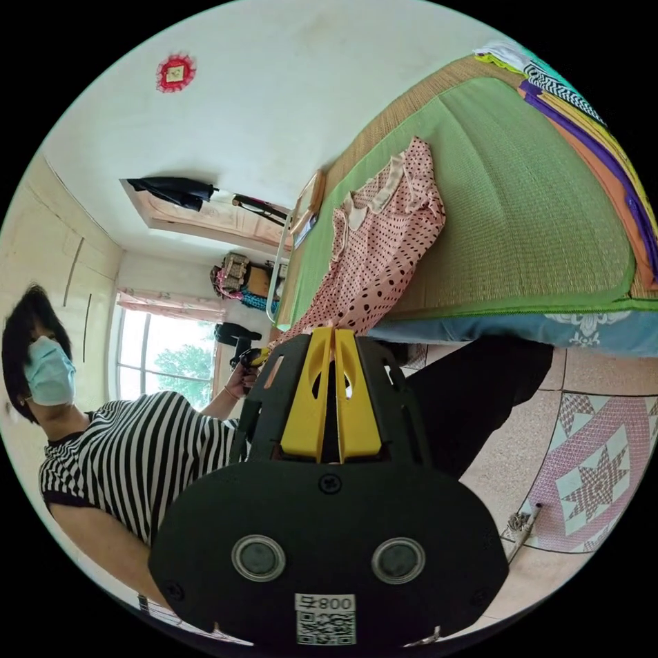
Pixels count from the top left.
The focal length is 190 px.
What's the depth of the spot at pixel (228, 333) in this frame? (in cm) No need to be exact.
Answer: 321 cm
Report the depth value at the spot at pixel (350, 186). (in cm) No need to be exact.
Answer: 72 cm
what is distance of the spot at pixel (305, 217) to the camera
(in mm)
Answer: 1082 mm
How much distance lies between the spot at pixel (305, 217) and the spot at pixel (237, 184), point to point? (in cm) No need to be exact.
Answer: 77 cm
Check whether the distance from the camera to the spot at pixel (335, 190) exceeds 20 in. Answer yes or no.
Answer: yes
